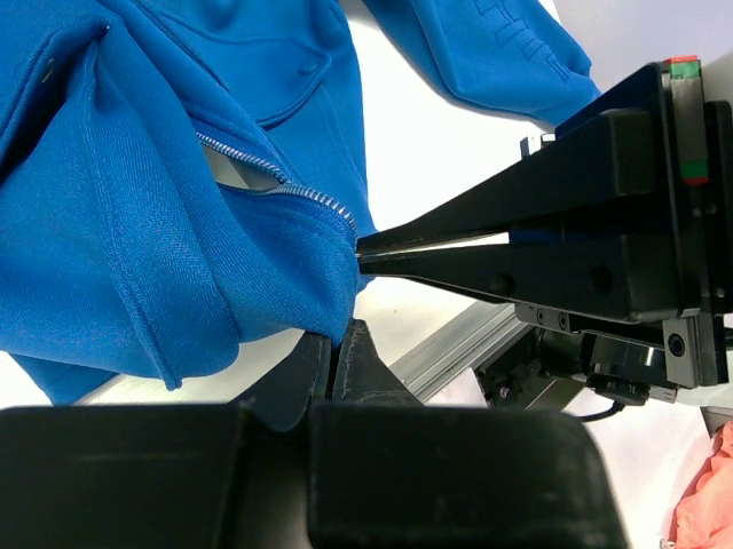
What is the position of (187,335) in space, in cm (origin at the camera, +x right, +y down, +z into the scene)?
(-5.1, 1.7, 13.5)

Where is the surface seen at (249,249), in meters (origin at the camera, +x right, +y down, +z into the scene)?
(-0.032, -0.009, 0.132)

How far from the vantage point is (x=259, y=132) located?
7.33 inches

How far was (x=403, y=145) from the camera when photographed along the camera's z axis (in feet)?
1.399

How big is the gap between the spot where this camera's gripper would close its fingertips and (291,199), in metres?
0.047

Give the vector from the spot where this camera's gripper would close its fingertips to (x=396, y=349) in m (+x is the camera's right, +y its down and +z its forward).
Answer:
(0.041, 0.048, 0.265)

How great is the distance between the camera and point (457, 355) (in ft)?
1.468

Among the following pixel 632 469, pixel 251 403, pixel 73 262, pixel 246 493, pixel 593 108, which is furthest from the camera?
pixel 632 469

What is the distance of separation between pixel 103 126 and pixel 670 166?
0.544 ft

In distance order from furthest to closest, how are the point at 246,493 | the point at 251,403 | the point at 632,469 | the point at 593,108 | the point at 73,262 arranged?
the point at 632,469 > the point at 73,262 > the point at 593,108 > the point at 251,403 > the point at 246,493

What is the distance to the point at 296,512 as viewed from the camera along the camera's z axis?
0.063m

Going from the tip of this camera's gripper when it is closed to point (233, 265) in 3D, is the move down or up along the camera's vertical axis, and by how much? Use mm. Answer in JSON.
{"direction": "up", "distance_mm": 21}

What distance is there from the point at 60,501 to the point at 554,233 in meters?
0.132

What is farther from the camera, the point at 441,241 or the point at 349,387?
the point at 441,241

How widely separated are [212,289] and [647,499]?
69.3 cm

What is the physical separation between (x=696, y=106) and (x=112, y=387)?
0.337 meters

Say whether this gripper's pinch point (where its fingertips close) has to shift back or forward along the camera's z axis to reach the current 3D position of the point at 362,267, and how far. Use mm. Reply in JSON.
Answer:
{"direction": "forward", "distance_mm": 30}

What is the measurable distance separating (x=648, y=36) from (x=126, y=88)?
1.983ft

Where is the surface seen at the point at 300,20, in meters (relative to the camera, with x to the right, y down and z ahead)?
(-0.047, -0.212, 0.365)

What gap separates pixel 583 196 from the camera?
114 mm

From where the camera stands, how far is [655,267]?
0.104 meters

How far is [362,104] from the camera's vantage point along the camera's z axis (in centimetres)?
38.1

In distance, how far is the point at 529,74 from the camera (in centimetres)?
48.1

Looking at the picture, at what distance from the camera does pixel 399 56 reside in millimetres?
429

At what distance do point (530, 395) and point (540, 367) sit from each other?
0.103 feet

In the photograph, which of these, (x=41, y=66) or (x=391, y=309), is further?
(x=391, y=309)
